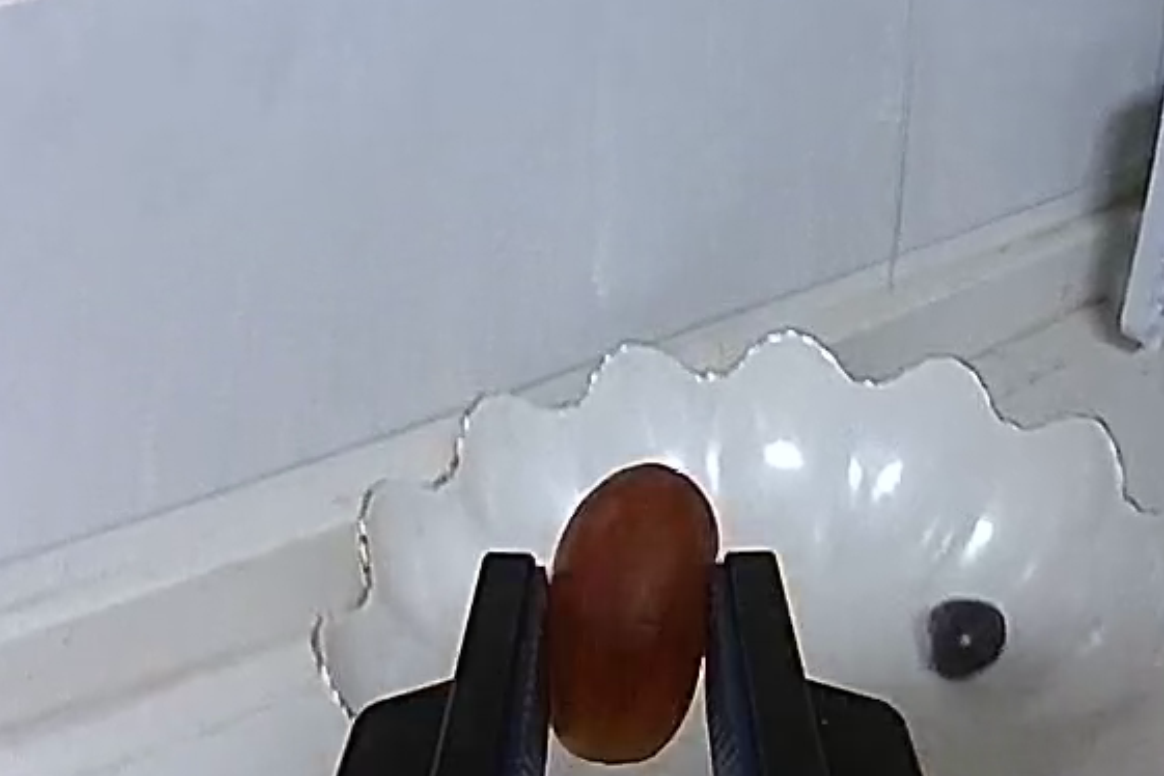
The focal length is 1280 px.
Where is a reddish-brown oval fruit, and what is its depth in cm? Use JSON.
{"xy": [644, 538], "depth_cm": 11.8}
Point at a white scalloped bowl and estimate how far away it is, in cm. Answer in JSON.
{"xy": [899, 501], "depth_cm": 46.1}
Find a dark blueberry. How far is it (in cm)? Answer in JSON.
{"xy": [967, 631], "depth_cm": 40.6}
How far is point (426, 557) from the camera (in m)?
0.410
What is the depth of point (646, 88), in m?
0.449
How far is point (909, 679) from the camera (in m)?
0.413
